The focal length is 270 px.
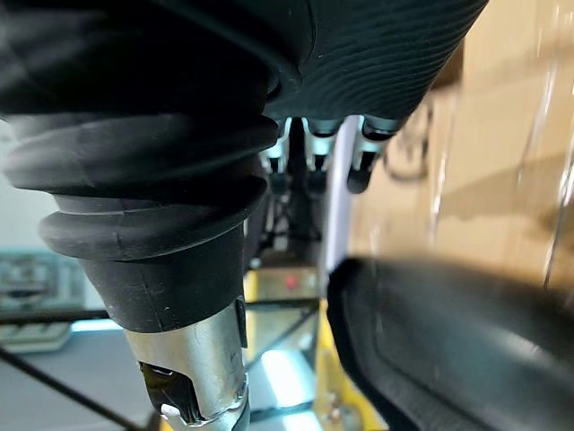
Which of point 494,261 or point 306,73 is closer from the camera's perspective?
point 306,73

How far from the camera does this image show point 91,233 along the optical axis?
55 millimetres

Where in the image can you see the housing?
(449, 351)

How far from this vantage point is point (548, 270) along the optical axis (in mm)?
155

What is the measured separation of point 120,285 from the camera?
64 millimetres

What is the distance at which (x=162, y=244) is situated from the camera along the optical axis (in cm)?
5.6

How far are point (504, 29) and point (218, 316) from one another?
0.220 m

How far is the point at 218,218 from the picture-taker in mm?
61

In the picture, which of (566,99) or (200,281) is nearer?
(200,281)

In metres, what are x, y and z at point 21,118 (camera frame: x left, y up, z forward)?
(0.045, 0.019, 0.046)

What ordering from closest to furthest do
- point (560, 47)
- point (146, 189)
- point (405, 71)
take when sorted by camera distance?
point (146, 189)
point (405, 71)
point (560, 47)

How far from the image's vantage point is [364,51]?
6.4cm

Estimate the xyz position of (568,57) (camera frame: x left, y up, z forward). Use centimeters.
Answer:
(-14.5, 8.5, 13.1)

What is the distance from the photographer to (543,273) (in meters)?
0.157

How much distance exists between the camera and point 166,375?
0.078 m

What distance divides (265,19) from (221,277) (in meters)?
0.059

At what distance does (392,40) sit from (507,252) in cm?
13.3
